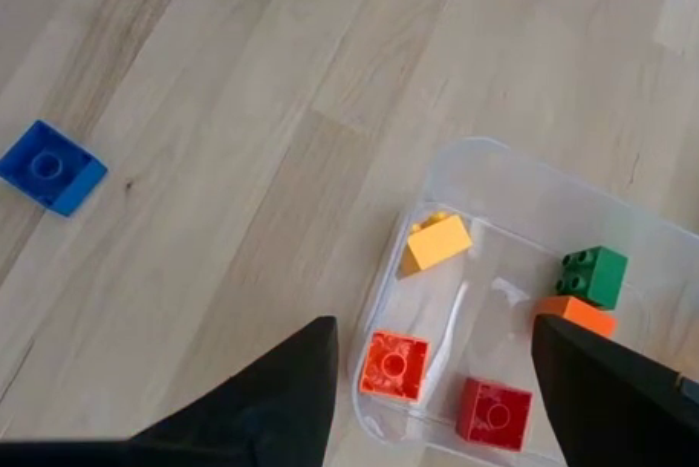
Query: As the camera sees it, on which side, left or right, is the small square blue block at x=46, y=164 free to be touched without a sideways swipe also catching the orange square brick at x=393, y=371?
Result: left
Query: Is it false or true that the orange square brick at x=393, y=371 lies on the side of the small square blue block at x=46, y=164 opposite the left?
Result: true
